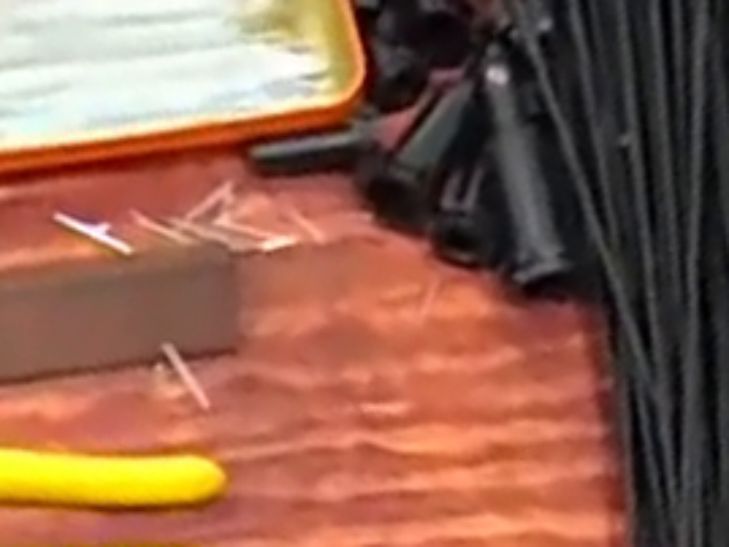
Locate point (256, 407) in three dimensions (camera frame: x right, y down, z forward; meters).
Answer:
(-0.029, 0.036, 0.498)

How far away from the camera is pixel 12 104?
539mm

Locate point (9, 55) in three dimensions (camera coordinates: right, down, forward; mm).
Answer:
(-107, -66, 557)

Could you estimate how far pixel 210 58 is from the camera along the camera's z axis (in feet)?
1.845

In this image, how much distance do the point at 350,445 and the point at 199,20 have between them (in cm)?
15.2

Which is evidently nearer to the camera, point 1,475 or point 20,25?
point 1,475

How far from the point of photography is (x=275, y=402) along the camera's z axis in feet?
1.636

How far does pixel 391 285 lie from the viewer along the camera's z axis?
1.708 ft

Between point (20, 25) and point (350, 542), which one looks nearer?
point (350, 542)

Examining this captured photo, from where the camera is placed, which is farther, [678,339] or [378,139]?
[378,139]

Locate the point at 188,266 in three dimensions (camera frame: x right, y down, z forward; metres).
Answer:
(-0.049, -0.002, 0.511)

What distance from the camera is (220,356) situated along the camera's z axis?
0.503 metres

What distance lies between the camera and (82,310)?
50.3 cm

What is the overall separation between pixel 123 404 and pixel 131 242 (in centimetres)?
5.5

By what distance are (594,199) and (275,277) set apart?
3.59 inches

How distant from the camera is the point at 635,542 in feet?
1.564

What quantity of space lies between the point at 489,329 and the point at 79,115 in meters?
0.135

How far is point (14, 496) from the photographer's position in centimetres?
47.2

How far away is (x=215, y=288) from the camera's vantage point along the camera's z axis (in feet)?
1.676

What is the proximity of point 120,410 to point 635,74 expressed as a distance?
173 mm
